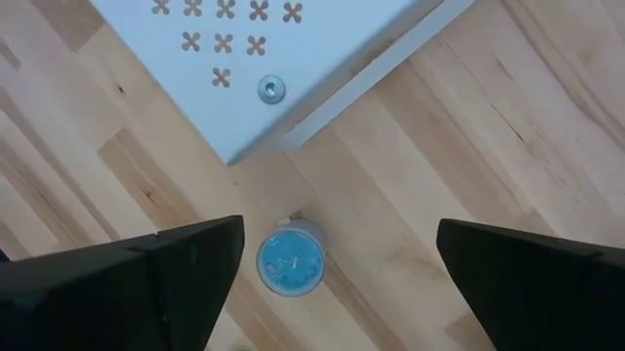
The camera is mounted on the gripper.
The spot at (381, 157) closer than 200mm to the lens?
No.
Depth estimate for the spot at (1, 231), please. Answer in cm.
Approx. 30.4cm.
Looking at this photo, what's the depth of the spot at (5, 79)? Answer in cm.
Approx. 28.5cm.
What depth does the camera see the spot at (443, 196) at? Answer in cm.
Approx. 25.8cm.
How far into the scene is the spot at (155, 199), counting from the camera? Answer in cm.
Approx. 28.3cm.
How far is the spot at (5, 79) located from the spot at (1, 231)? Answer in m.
Approx. 0.144m.
